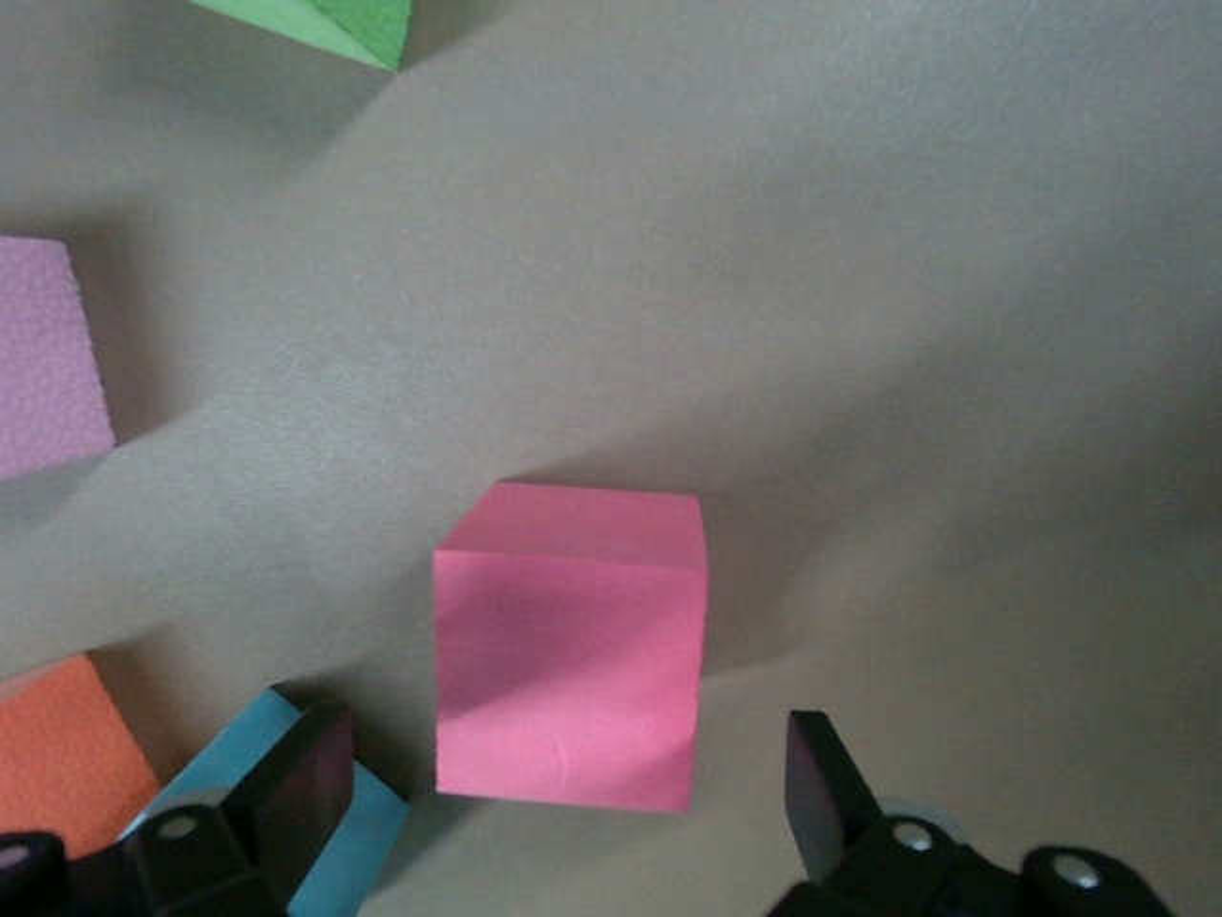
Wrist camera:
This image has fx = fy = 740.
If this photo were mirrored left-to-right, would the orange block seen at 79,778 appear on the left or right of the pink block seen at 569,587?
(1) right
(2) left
(1) right
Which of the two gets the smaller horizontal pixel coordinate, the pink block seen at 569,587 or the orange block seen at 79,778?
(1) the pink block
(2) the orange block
(2) the orange block
